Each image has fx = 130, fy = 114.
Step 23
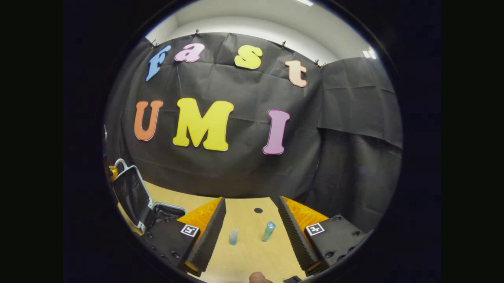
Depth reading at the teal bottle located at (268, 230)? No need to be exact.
approximately 36 centimetres
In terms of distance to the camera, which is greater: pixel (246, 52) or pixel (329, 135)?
pixel (329, 135)
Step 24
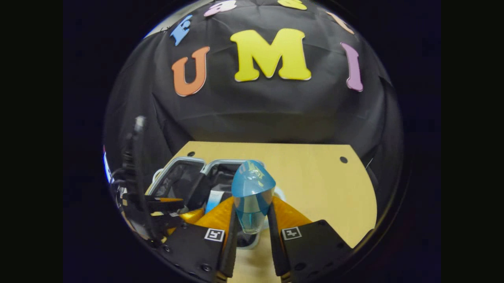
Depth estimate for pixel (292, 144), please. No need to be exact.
approximately 67 centimetres
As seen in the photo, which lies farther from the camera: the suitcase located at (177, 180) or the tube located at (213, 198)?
the suitcase
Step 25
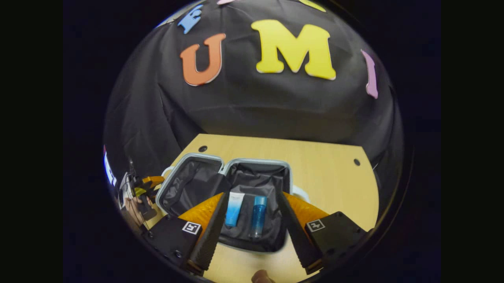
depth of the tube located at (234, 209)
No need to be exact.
approximately 34 centimetres
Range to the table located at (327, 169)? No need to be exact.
approximately 45 centimetres
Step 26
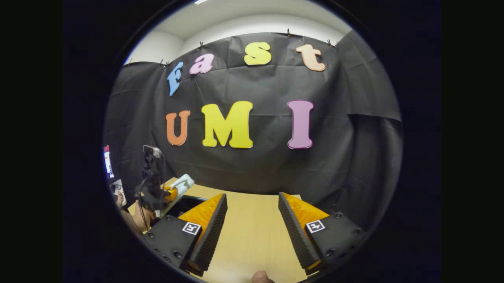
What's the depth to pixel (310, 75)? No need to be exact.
approximately 63 centimetres
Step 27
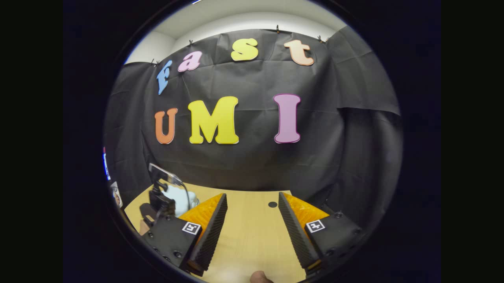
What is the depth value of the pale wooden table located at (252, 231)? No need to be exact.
approximately 44 centimetres
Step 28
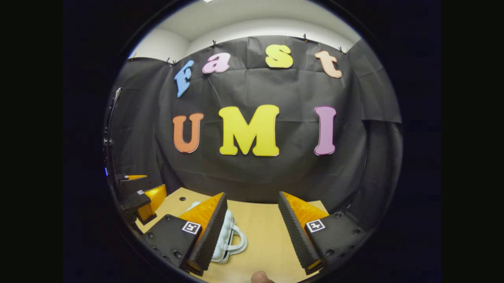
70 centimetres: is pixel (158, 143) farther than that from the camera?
yes
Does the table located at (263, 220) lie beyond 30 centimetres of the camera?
yes
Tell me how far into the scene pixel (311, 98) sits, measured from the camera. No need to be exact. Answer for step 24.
approximately 52 centimetres
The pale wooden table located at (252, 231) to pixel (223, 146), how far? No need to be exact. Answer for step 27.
approximately 58 centimetres
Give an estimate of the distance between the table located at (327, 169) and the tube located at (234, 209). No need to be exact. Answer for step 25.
approximately 41 centimetres
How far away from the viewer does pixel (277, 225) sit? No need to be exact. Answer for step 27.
approximately 47 centimetres
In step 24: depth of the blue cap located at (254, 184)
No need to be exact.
approximately 9 centimetres
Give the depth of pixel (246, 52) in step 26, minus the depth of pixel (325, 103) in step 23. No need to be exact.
-20 centimetres
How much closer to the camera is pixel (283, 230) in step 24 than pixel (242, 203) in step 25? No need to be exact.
30 centimetres
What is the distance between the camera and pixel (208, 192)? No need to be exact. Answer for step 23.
approximately 73 centimetres
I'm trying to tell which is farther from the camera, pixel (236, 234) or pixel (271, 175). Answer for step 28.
pixel (271, 175)
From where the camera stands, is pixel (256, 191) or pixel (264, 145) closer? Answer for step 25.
pixel (256, 191)
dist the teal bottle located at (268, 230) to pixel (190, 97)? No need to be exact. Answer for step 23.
approximately 88 centimetres
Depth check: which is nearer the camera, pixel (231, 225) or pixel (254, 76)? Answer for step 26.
pixel (231, 225)
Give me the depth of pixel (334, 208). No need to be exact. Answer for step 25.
approximately 30 centimetres
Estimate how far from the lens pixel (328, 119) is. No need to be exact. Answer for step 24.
approximately 56 centimetres
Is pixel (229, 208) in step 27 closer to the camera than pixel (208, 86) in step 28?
yes
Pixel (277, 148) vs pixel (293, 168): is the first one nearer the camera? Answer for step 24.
no
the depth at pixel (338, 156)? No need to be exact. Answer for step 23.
approximately 76 centimetres
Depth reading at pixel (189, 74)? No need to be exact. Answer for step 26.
approximately 80 centimetres
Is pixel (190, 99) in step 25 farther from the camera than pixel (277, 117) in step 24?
yes
